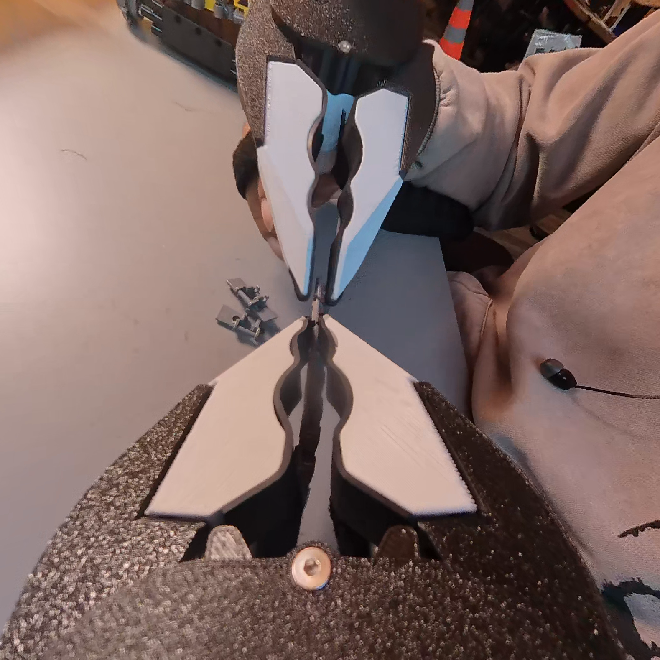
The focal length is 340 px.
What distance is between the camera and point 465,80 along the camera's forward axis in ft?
0.96

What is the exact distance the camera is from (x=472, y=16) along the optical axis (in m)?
2.83

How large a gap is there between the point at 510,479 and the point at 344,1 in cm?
20.4

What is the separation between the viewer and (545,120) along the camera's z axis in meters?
0.32

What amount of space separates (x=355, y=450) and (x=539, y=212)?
384 mm

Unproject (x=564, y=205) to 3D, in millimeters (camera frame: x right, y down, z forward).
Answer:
(240, -123, 364)

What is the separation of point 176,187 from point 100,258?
7.9cm

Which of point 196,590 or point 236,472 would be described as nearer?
point 196,590

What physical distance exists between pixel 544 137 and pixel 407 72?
21.2cm

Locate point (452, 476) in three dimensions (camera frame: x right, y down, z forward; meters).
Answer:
(0.026, 0.031, 0.069)

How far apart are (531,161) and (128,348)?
0.38 meters

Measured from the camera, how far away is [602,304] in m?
0.21

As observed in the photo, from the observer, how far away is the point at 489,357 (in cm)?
26.8

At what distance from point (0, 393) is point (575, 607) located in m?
0.20

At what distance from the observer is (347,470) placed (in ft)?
0.23

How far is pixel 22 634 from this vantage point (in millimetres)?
43

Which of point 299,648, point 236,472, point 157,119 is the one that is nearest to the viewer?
point 299,648

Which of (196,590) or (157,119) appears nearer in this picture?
(196,590)

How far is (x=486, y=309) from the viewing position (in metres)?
0.33

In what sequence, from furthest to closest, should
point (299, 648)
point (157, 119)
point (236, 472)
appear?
1. point (157, 119)
2. point (236, 472)
3. point (299, 648)

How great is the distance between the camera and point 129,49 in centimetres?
28.6

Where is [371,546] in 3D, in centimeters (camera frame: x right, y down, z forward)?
(2.1, 11.4, 16.7)
